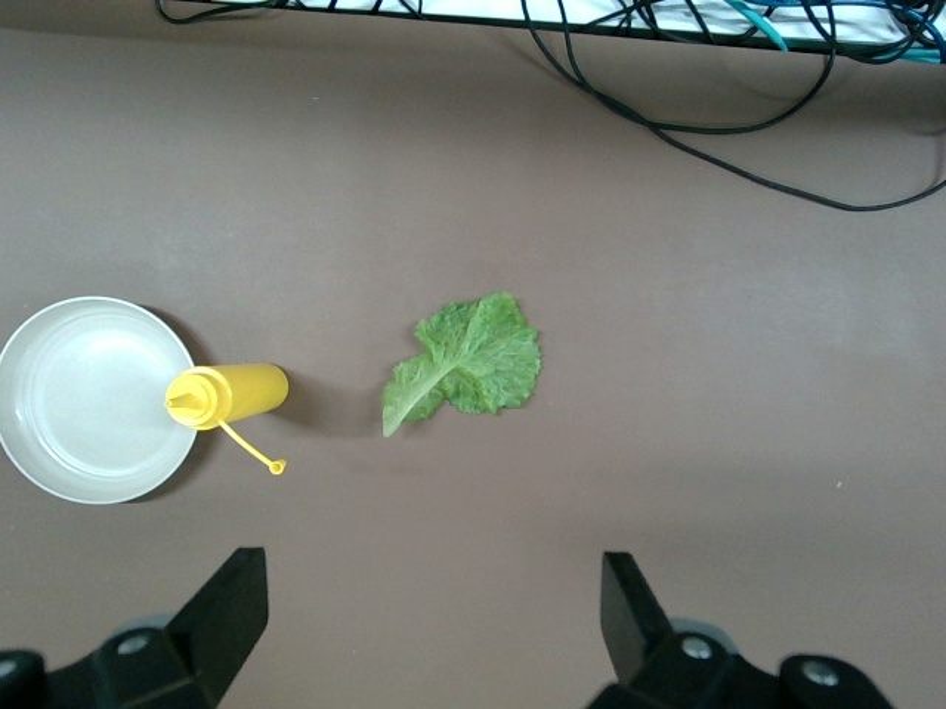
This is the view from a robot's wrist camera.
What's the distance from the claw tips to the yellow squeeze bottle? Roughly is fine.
309 mm
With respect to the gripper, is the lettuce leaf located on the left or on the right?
Right
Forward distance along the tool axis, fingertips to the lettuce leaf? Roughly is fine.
383 mm
